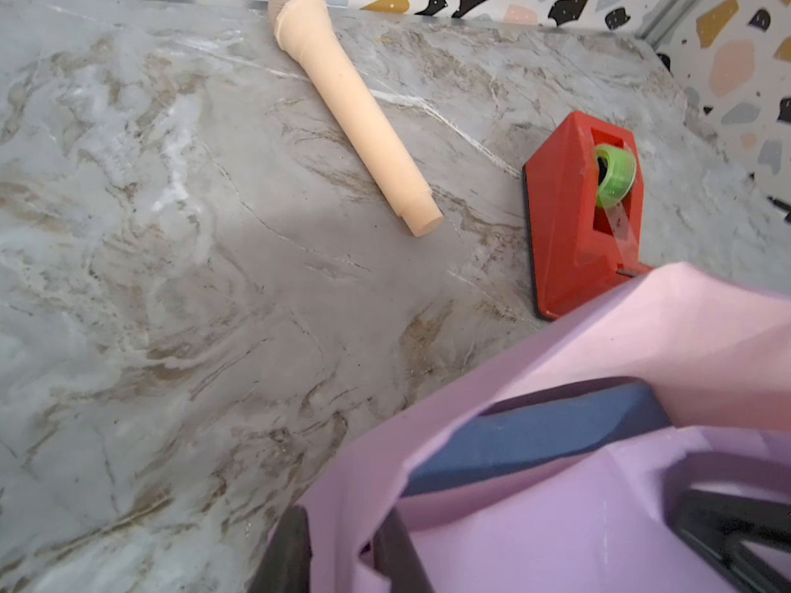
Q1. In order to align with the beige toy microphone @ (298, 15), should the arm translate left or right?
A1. left

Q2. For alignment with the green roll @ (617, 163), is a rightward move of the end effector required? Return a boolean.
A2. True

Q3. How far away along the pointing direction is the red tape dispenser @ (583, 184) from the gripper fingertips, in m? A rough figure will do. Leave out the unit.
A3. 0.25

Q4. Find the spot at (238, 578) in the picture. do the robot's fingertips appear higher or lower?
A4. Higher

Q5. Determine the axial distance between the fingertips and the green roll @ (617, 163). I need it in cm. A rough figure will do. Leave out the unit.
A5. 25

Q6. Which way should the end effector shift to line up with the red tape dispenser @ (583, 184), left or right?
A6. right

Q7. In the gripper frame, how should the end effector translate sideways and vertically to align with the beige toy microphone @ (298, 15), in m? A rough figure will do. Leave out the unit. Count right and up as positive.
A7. (-0.03, 0.12)

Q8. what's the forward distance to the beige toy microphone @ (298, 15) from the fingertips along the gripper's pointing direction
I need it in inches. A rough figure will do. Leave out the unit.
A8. 13

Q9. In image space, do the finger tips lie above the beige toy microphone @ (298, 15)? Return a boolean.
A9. False

